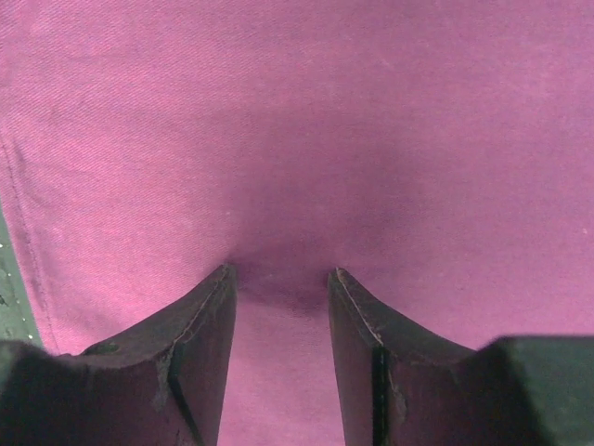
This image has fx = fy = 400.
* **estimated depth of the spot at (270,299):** 5.9 inches.
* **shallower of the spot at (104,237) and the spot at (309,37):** The spot at (309,37).
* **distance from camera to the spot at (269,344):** 6.2 inches.
